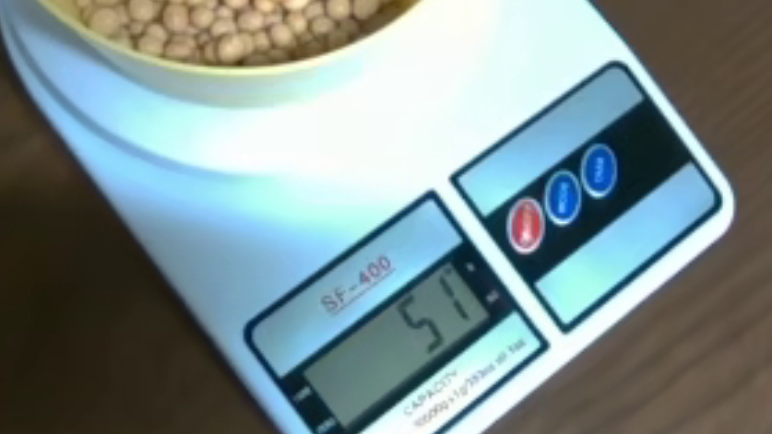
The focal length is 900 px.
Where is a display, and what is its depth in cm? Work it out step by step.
Pixel: (433, 316)
Edge pixels: (321, 400), (470, 289)
Span in pixels = sqrt((470 - 321)**2 + (400 - 289)**2) = 186 px
True span ~ 5.2 cm
Distance = focal length * true span / span in pixels = 900 * 5.2 / 186 = 25.2 cm
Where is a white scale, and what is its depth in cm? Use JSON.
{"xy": [408, 230], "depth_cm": 24.9}
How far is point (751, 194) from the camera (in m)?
0.29
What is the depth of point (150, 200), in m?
0.24
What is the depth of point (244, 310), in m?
0.24
